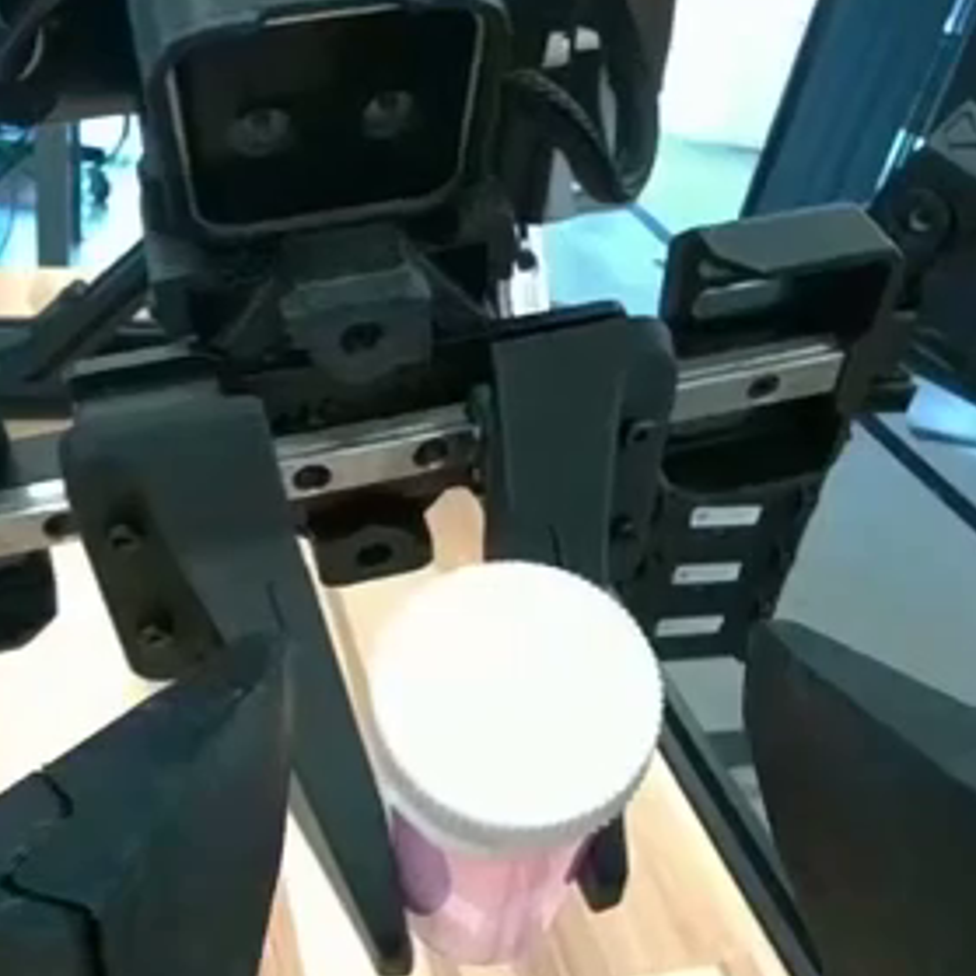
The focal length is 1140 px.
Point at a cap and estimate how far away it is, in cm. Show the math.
Position in the image: (505, 697)
Edge pixels: (372, 708), (659, 708)
Apparent size = 659 - 372 = 287 px
Real size: about 2.6 cm
Depth = focal length * real size / apparent size = 1140 * 2.6 / 287 = 10.3 cm
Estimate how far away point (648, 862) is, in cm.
36.5
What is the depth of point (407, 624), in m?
0.11
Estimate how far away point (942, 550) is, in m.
2.25
